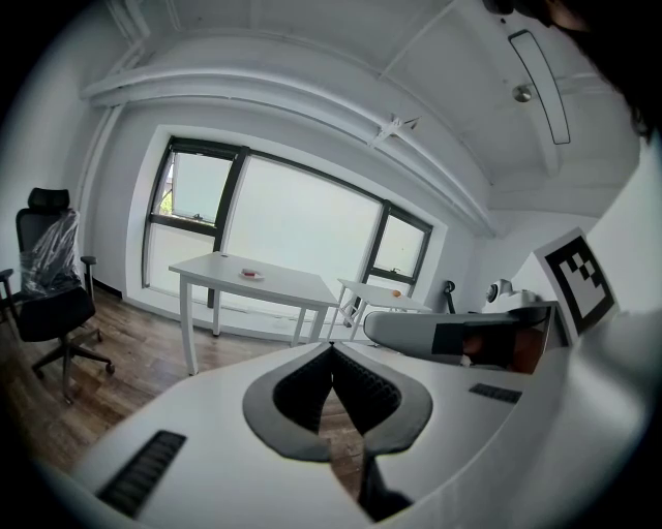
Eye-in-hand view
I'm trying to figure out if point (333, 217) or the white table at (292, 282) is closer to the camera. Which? the white table at (292, 282)
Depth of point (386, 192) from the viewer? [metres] 1.54 m
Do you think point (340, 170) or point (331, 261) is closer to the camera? point (340, 170)
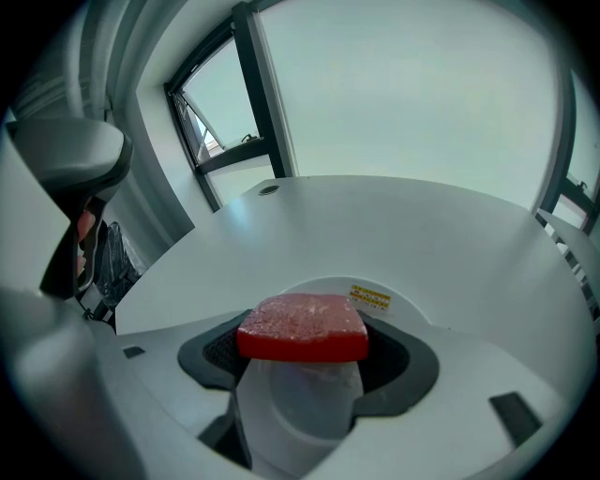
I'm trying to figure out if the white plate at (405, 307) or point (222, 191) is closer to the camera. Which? the white plate at (405, 307)
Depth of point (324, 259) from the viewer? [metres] 0.16 m
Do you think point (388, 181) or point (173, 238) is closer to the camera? point (388, 181)
